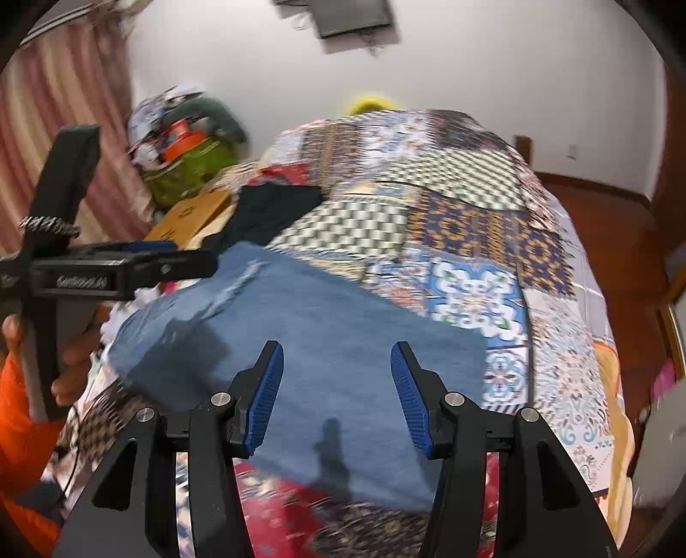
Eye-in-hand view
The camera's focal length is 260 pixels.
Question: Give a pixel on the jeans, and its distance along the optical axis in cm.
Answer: x=343, y=326, 23.9 cm

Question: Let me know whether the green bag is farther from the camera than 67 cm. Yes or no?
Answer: yes

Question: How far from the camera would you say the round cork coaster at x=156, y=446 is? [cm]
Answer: no round cork coaster in this image

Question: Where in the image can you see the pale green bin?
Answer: can't see any pale green bin

